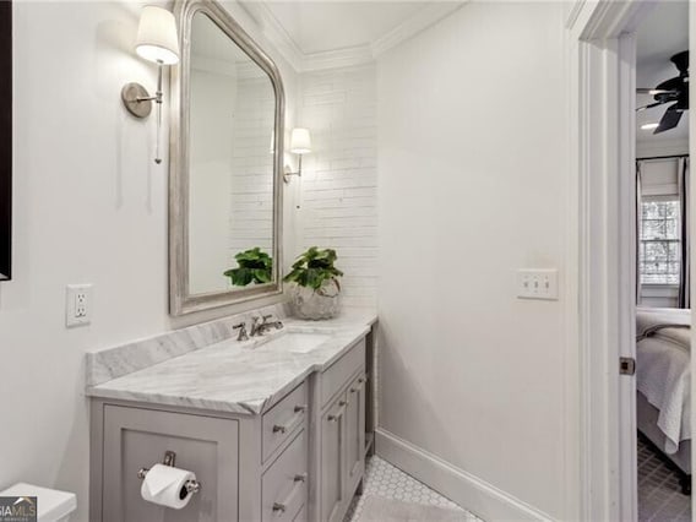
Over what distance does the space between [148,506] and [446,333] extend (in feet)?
4.78

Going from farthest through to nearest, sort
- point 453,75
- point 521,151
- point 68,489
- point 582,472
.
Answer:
1. point 453,75
2. point 521,151
3. point 582,472
4. point 68,489

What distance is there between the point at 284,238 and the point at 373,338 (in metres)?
0.84

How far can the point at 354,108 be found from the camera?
2.55 m

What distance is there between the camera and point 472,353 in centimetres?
192

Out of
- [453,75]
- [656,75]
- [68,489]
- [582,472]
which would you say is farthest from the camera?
[656,75]

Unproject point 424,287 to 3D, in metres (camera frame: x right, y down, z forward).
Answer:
(0.42, 0.14, 2.15)

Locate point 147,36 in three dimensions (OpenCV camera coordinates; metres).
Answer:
(-0.62, -0.70, 1.23)

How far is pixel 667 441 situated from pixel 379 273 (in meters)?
1.85

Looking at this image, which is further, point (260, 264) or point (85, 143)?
point (260, 264)

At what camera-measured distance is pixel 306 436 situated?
1.40 metres

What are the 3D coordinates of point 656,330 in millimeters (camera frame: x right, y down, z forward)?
(2023, 454, 2548)

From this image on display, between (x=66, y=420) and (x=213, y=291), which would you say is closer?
(x=66, y=420)

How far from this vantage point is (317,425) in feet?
4.66

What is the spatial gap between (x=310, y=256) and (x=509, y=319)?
3.80 ft

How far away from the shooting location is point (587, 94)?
1375mm

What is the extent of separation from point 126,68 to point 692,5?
4.73 ft

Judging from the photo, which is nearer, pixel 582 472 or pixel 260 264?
pixel 582 472

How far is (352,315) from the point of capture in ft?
8.16

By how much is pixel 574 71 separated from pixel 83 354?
1867mm

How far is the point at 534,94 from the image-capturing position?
64.9 inches

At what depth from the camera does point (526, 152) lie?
1.68 m

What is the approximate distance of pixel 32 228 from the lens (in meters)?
1.00
